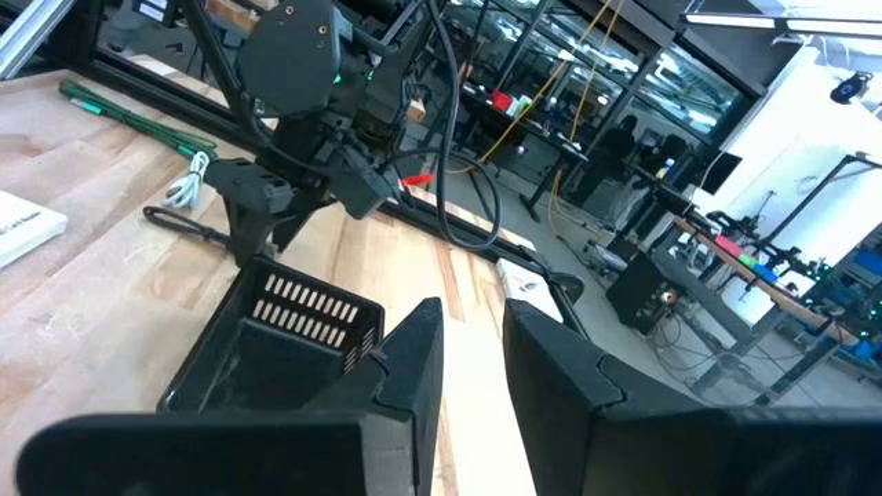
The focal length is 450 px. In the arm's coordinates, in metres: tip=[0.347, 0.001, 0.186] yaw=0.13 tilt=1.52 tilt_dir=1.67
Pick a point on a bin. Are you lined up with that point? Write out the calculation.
Bin: at (277, 346)
Going straight down, the gripper lands: below the image
Gap right in the image ≈ -0.052 m
Gap up in the image ≈ 0.188 m
Image right, in the arm's axes = (cos(yaw), sin(yaw)) = (cos(0.13), sin(0.13)) = (0.992, 0.130)
Image up, in the arm's axes = (-sin(yaw), cos(yaw)) = (-0.130, 0.992)
Move = gap right · image right + gap up · image up = -0.052 · (0.992, 0.130) + 0.188 · (-0.130, 0.992) = (-0.076, 0.180) m
New position = tip + move = (0.347, 0.001) + (-0.076, 0.180) = (0.271, 0.181) m
Length of the move = √((-0.076)² + 0.180²) = 0.195 m
Lined up (within 0.02 m)? 0.195 ≥ 0.02, so no
